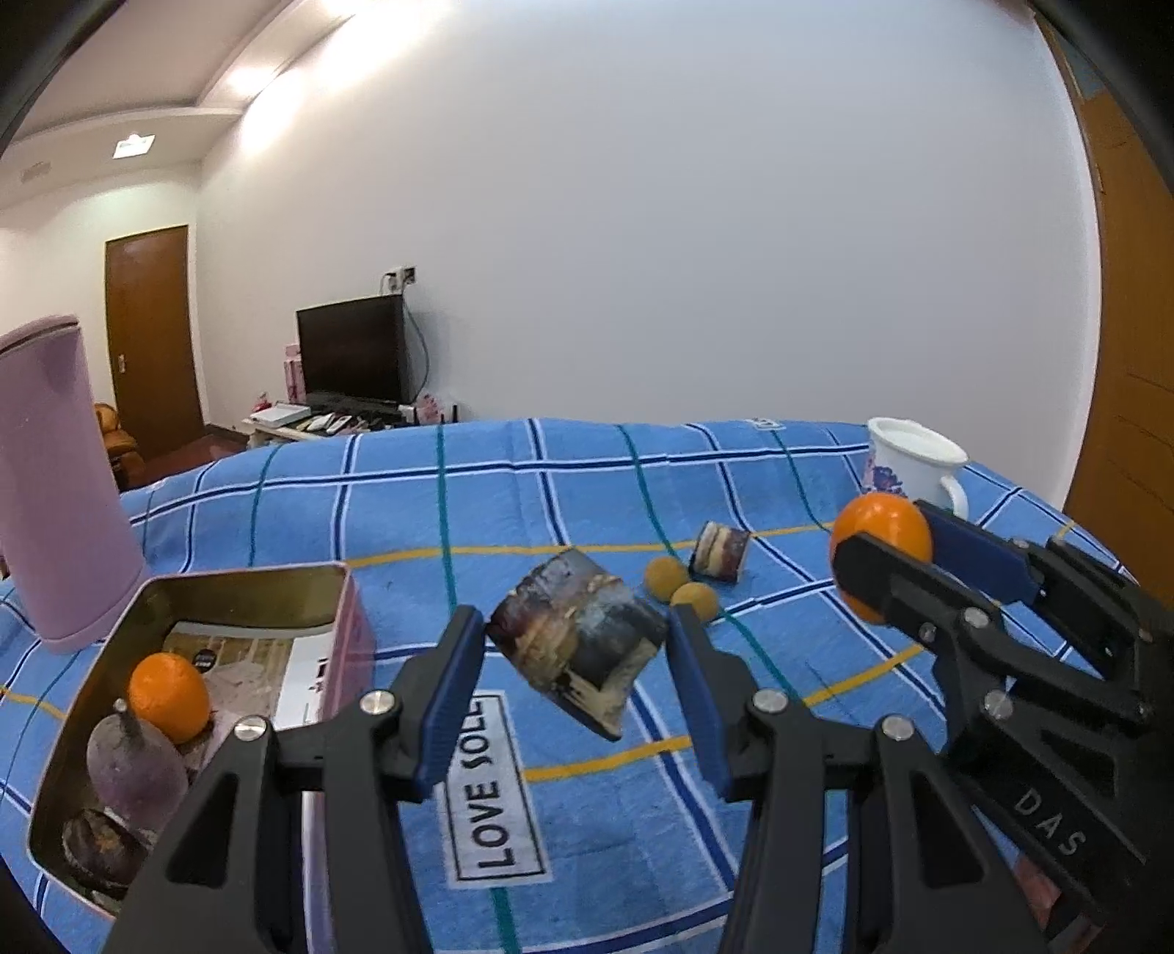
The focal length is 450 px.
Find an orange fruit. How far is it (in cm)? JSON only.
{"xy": [890, 518], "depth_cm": 10.8}
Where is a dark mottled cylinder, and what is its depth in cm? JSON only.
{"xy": [580, 637], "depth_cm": 10.3}
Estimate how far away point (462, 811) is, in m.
0.14
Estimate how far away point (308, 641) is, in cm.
21.0
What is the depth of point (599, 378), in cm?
137.9
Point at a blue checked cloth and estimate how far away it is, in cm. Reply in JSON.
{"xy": [637, 842], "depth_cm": 12.9}
